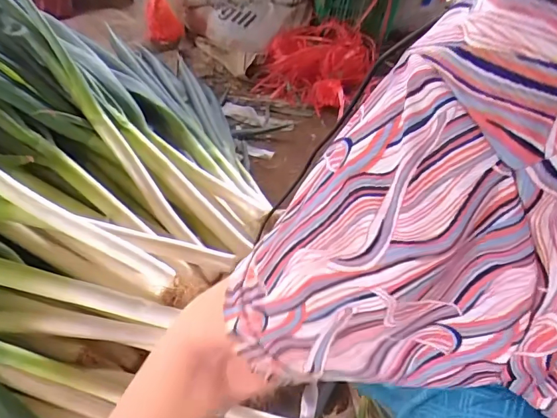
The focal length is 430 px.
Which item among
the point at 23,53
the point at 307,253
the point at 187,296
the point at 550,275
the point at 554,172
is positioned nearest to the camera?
the point at 554,172

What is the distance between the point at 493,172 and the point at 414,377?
0.148 metres

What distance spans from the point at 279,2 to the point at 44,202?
124.5 centimetres

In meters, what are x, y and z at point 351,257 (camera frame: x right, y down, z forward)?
(0.038, 0.025, 0.225)

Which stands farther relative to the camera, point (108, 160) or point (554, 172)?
point (108, 160)

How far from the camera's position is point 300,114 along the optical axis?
1378mm

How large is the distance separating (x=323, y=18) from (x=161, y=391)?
4.484ft

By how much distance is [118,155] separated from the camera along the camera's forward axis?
0.755 meters

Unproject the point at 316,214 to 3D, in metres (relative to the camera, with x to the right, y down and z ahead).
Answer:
(0.021, 0.003, 0.238)

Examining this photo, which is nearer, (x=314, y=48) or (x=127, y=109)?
(x=127, y=109)

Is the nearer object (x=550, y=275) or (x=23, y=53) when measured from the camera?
(x=550, y=275)

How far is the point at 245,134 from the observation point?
1.290m

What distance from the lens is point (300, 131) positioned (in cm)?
131.1

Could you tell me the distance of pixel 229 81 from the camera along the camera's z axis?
5.078 ft

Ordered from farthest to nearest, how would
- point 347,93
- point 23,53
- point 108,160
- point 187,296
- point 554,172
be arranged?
point 347,93
point 23,53
point 108,160
point 187,296
point 554,172

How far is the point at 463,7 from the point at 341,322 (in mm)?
170

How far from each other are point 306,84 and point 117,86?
63.9cm

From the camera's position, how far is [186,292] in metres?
0.567

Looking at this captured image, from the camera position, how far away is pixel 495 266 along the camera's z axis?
20.3 cm

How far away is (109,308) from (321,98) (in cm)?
103.3

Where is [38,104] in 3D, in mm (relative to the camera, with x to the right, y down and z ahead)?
(-395, -171, 713)

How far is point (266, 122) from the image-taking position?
4.402ft

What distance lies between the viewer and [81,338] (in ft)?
1.830
